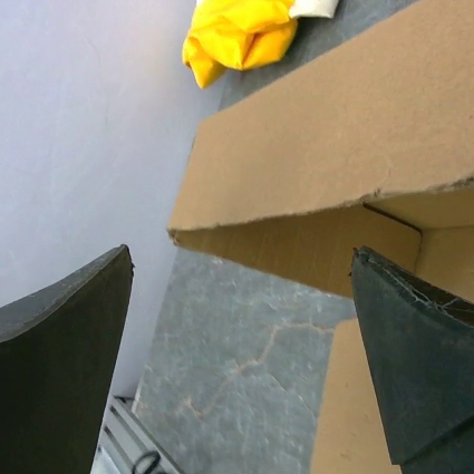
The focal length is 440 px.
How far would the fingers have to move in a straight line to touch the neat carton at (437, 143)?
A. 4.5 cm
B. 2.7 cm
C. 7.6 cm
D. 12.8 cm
C.
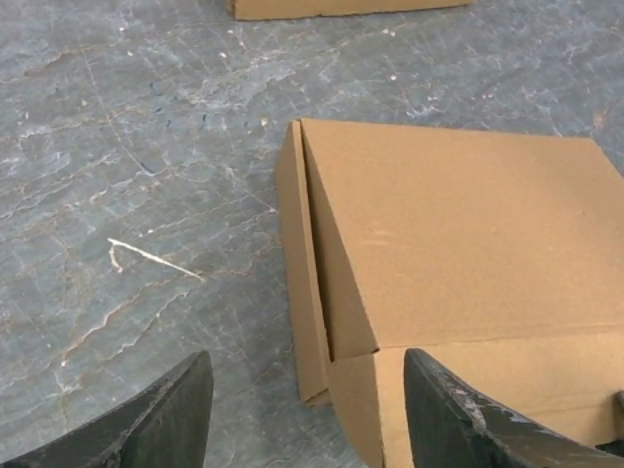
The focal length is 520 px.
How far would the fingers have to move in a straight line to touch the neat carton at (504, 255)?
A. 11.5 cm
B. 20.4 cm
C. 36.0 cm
B.
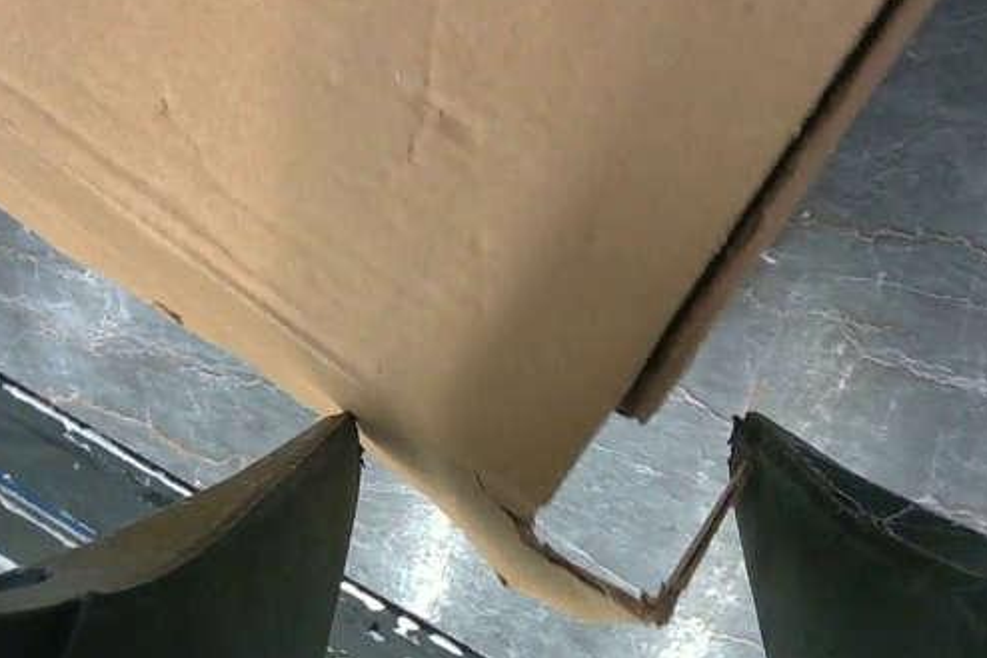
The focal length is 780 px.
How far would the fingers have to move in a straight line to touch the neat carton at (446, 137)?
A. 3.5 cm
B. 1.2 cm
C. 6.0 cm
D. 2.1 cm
C.
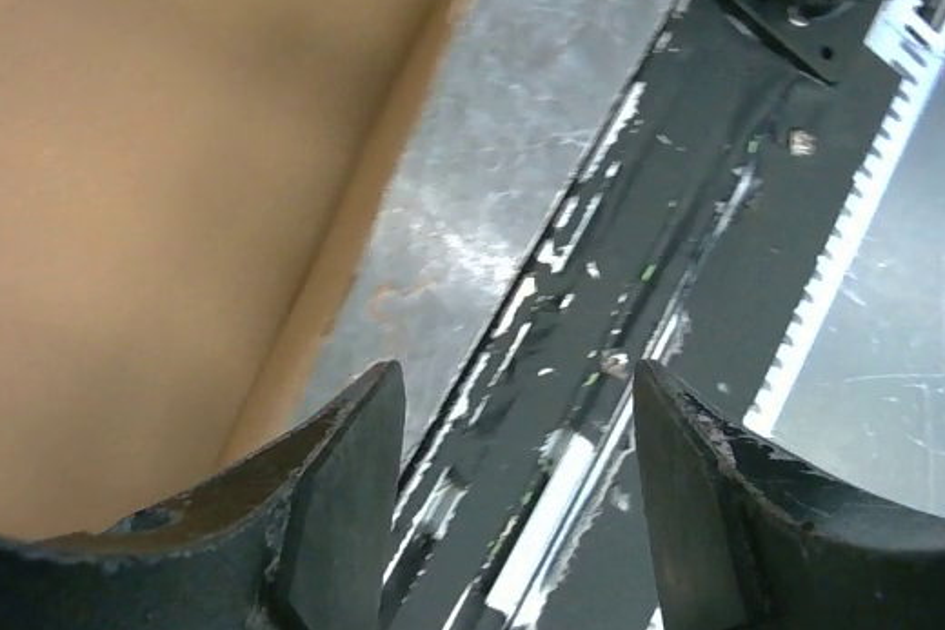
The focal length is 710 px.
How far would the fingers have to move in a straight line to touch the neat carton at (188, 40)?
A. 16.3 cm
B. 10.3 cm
A.
